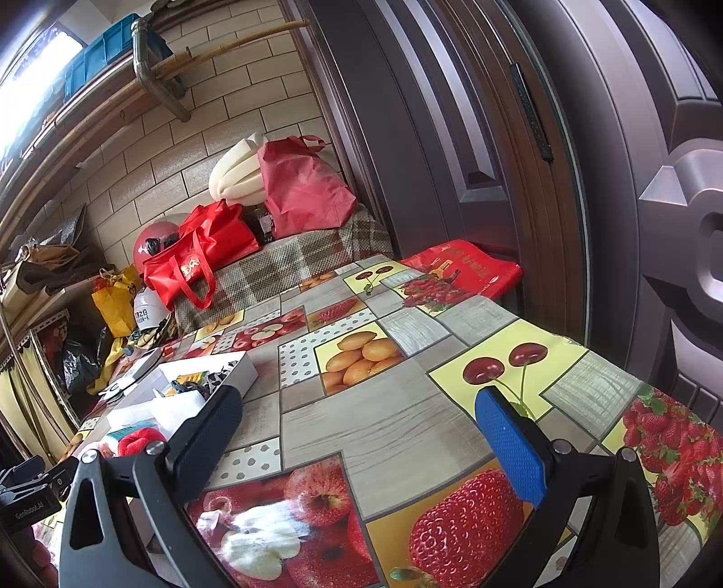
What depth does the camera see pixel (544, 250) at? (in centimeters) Roughly 34.1 centimeters.
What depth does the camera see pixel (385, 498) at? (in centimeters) Roughly 15.4 centimeters.
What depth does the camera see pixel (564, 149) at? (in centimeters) Roughly 23.2 centimeters.
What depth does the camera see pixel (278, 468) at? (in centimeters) Roughly 20.6 centimeters.
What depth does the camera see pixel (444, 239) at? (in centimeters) Roughly 86.8 centimeters.
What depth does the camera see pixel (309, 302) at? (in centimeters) Roughly 58.9 centimeters.
